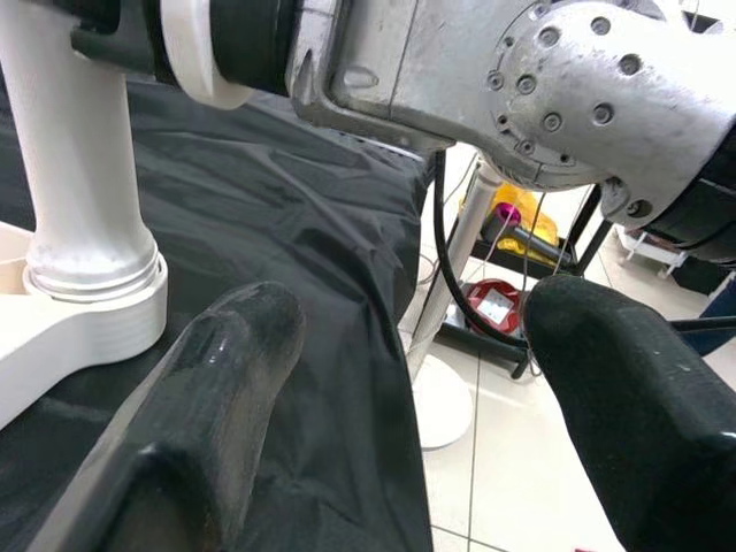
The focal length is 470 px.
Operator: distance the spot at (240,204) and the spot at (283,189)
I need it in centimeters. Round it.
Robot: 5 cm
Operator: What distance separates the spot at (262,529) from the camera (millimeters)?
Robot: 169 mm
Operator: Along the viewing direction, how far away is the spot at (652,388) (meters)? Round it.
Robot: 0.06 m
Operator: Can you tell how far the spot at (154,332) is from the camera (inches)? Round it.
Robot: 9 in
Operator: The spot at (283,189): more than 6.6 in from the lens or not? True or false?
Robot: True
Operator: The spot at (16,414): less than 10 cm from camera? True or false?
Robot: False
